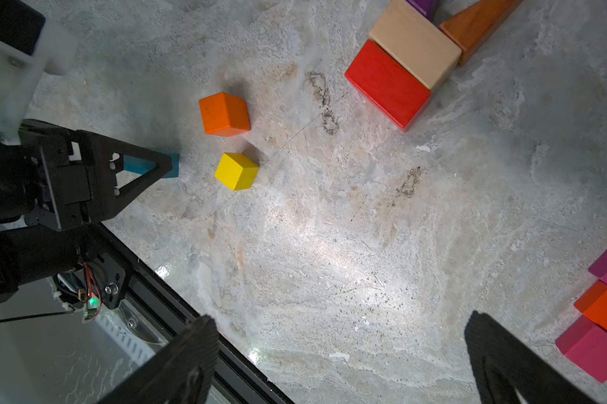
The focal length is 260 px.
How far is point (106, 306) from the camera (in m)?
0.315
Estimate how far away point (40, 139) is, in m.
0.176
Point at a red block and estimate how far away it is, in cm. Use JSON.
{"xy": [378, 76], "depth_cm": 18.4}
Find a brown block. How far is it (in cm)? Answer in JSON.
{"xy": [473, 24], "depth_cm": 16.8}
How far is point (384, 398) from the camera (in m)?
0.237
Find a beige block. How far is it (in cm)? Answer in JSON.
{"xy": [415, 43], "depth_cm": 17.5}
